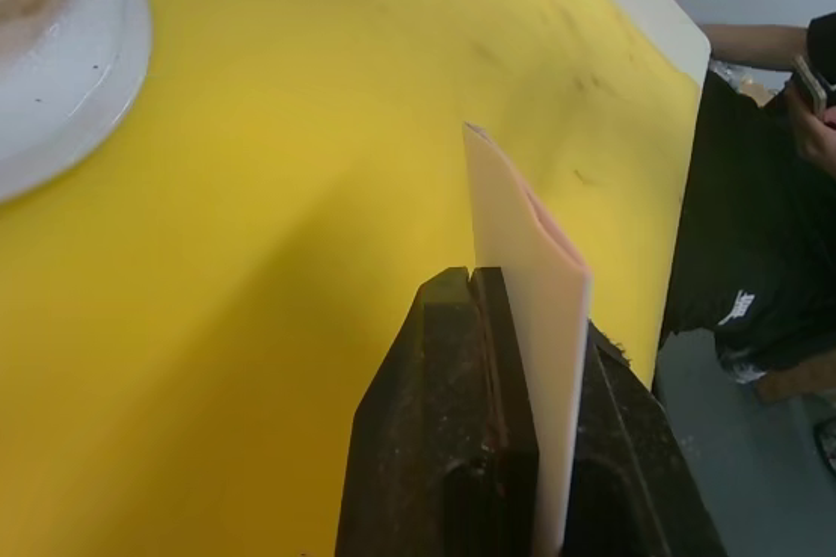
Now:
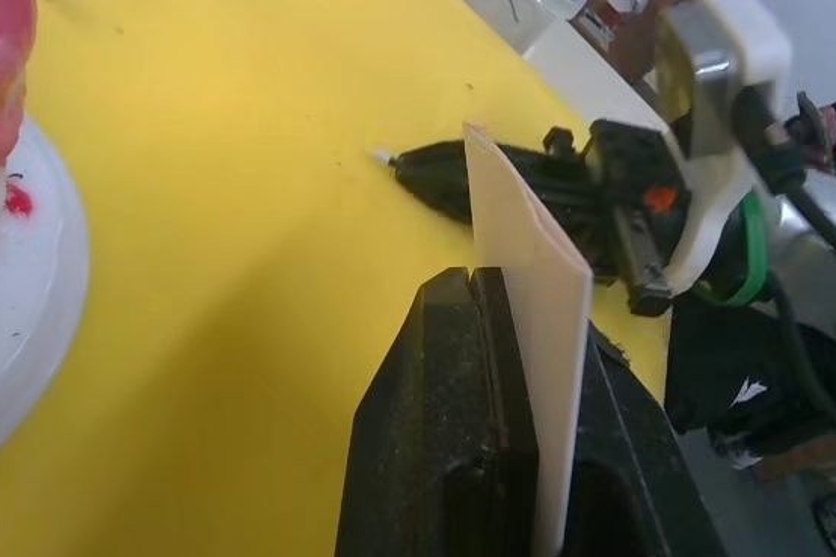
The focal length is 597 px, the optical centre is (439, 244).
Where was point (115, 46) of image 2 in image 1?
out of view
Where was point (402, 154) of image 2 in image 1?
moved
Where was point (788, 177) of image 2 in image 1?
moved
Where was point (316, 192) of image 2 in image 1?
[349, 14]
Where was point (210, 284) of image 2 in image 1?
[256, 71]
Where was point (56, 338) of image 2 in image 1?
[128, 79]
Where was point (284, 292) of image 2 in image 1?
[323, 89]
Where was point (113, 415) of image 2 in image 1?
[178, 158]
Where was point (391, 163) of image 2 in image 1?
moved
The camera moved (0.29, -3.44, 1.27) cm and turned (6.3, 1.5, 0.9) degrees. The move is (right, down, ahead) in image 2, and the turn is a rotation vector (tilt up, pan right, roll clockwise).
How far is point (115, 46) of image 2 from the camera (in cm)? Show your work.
Same point in image 1: out of view, so can't triangulate
Estimated depth ≈ 16.0 cm
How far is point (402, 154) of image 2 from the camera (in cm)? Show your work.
Same point in image 1: it moved, so can't triangulate
Estimated depth ≈ 20.5 cm
